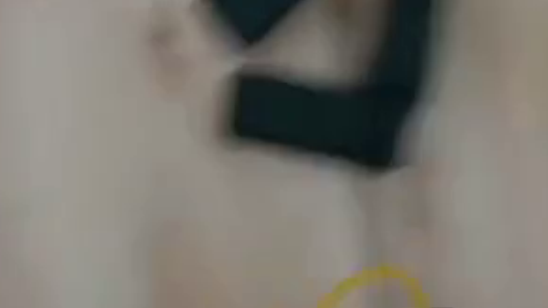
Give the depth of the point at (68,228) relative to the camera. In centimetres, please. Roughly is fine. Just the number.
19
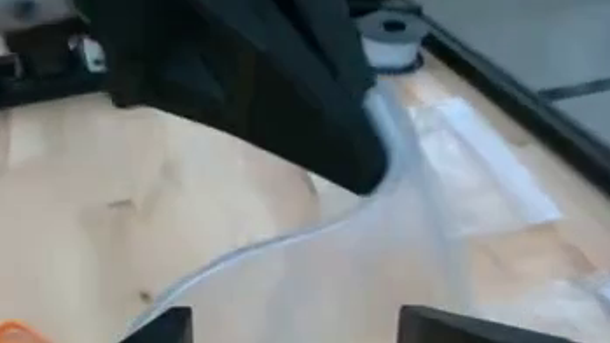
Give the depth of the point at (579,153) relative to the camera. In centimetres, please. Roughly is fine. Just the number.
44
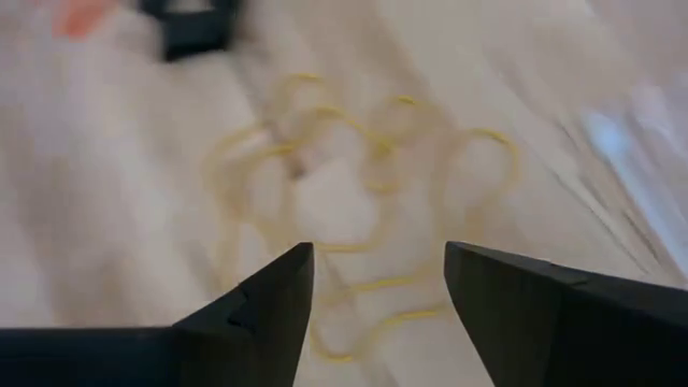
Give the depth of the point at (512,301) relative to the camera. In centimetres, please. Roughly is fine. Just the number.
7
